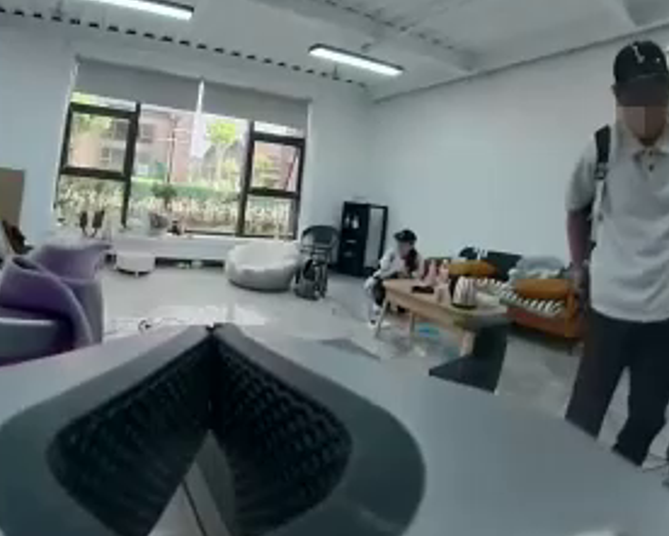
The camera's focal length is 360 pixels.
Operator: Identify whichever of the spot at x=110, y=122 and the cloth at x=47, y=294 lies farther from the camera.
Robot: The spot at x=110, y=122.
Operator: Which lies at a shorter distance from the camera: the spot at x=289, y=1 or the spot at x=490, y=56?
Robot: The spot at x=289, y=1.
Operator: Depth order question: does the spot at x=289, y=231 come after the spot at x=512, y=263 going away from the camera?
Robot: Yep.
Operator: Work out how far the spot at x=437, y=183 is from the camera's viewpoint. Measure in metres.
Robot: 4.7 metres.
